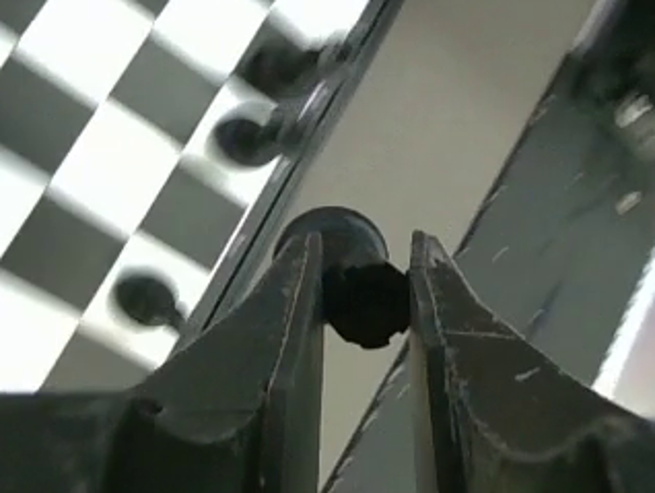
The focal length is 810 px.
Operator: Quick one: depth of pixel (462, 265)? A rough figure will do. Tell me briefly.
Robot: Roughly 40 cm.
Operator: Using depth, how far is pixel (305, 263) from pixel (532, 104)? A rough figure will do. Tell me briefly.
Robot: ~32 cm
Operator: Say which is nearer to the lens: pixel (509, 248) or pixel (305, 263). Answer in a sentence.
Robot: Pixel (305, 263) is the nearer one.
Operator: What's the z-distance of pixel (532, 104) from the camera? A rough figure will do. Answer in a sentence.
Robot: It's 42 cm away.
